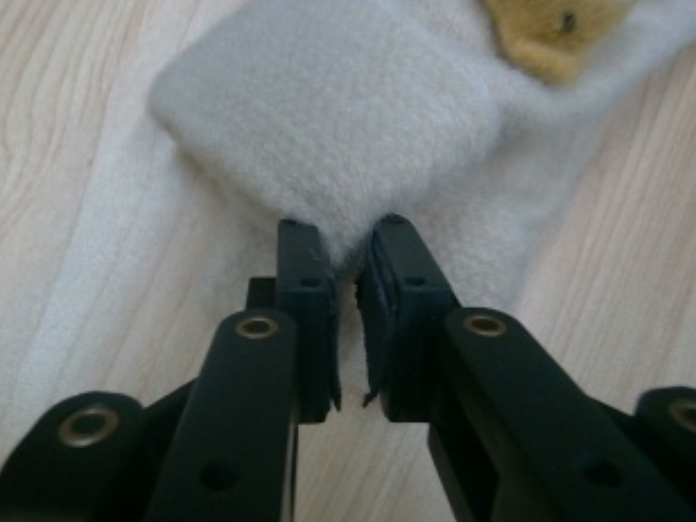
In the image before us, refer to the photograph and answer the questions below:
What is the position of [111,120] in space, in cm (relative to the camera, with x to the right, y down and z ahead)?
(-6.8, -4.0, 13.5)

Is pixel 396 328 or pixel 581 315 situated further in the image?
pixel 581 315

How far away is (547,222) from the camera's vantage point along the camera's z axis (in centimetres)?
14.5

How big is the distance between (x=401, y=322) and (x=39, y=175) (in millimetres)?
110

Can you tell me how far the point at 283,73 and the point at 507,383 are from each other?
0.286 feet

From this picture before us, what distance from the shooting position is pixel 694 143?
0.511ft

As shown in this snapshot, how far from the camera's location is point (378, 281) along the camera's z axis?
95mm

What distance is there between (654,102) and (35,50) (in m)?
0.187

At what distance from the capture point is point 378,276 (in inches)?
3.78

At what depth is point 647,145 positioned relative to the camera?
15.4 cm

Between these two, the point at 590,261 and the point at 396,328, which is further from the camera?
the point at 590,261

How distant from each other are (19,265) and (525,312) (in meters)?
0.138

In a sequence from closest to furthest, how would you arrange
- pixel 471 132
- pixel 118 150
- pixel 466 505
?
pixel 466 505
pixel 471 132
pixel 118 150

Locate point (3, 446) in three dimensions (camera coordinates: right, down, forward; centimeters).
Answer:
(-8.6, 4.6, 11.5)

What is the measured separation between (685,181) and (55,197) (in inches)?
7.16

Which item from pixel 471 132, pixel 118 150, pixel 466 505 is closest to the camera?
pixel 466 505

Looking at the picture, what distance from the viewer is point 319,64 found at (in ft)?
0.383

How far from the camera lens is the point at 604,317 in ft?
0.464

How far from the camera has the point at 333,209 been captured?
10.5cm

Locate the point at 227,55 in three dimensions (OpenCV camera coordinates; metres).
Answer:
(-0.031, -0.053, 0.123)

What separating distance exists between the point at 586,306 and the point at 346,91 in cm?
8.9

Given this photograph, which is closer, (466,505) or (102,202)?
(466,505)

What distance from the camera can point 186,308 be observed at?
0.127m
